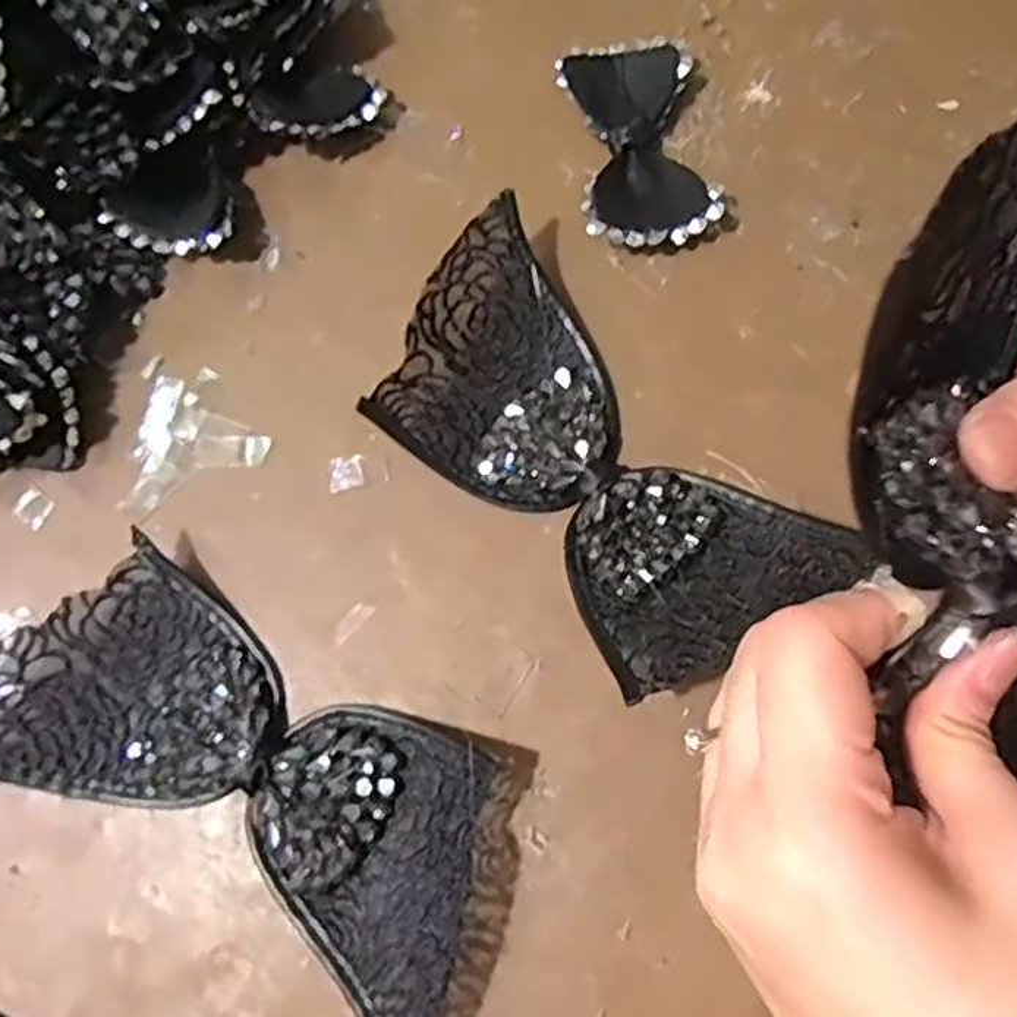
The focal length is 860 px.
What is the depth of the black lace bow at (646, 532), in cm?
31.6
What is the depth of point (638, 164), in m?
0.34
